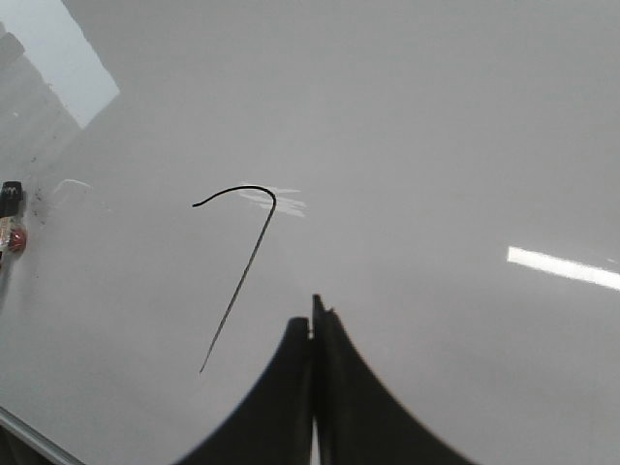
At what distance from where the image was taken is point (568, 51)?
14.48 inches

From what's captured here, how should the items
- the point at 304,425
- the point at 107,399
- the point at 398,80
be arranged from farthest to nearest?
the point at 107,399 > the point at 398,80 > the point at 304,425

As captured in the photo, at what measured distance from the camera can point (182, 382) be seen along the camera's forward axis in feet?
1.476

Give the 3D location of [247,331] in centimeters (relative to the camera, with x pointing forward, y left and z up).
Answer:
(43.1, 5.4, -10.0)

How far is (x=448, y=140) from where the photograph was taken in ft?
1.271

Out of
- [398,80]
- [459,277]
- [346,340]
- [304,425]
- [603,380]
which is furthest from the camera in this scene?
[398,80]

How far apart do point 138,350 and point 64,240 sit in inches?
6.37

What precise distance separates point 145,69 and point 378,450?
0.546 m

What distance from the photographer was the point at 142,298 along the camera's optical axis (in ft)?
1.599

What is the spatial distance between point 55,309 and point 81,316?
0.039 meters

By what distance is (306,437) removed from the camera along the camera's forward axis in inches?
2.75

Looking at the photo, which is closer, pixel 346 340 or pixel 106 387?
pixel 346 340

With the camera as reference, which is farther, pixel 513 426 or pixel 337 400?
pixel 513 426

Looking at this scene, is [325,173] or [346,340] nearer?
[346,340]

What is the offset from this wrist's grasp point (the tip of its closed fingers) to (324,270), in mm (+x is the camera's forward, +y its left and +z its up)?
(293, -12, -11)

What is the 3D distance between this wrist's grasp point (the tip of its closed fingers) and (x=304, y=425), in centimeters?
4.4

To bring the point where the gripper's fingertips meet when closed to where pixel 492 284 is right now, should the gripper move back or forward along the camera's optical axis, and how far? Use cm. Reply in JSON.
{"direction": "forward", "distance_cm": 22.9}

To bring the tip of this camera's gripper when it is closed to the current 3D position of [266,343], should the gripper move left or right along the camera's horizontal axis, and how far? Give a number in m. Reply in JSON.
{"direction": "left", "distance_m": 0.038}

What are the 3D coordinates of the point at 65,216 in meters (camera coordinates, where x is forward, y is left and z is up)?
(0.545, 0.274, 0.005)

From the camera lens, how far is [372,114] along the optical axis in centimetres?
42.2

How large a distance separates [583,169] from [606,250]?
59mm

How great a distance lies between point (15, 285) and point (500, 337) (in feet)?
1.715

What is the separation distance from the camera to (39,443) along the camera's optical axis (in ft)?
1.688

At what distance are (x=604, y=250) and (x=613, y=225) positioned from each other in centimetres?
1.8

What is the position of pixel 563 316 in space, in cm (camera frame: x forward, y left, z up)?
(32.1, -17.1, -6.3)

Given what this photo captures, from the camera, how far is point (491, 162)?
36.8cm

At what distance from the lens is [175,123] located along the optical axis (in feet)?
1.665
